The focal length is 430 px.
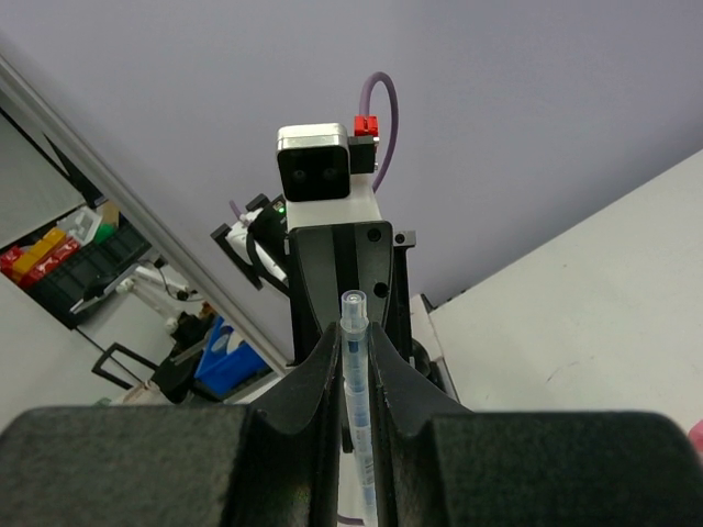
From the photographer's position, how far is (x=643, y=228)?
0.628 m

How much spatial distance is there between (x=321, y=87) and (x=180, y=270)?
391 mm

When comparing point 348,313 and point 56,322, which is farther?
point 56,322

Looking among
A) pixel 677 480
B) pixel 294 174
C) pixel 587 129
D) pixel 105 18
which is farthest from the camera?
pixel 587 129

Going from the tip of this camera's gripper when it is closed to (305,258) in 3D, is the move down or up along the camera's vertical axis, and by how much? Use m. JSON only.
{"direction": "up", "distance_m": 0.024}

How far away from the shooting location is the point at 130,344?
8.801ft

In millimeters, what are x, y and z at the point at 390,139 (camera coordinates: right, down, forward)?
(48, -205, 679)

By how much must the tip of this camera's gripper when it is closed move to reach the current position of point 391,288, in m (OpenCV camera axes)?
(0.018, -0.008, 0.083)

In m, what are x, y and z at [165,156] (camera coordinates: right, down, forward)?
(-0.314, -0.184, 0.692)

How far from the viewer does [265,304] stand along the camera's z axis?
2.668 feet

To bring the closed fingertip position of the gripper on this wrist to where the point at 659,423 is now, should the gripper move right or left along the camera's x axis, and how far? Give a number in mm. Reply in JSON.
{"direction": "right", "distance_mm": 25}

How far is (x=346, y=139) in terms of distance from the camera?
24.7cm

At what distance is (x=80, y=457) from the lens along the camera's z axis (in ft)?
0.105

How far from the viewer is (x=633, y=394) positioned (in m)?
0.450

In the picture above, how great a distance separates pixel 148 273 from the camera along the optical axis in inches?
50.82

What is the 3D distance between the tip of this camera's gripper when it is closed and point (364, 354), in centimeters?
1.1

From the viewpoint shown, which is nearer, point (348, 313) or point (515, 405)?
point (348, 313)

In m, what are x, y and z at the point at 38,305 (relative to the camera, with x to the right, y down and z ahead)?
(-1.795, 0.198, 2.385)

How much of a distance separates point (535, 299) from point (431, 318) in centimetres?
18.9

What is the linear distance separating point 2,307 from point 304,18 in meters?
2.467

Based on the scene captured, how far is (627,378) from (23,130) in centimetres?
419.0

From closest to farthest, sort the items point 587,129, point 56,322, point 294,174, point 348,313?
point 348,313
point 294,174
point 587,129
point 56,322

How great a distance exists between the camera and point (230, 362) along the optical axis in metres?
1.078

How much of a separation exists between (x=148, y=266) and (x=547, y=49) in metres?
1.177

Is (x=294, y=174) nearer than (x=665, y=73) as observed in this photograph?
Yes

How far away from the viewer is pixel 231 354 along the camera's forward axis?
106.7 cm

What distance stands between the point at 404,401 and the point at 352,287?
0.153m
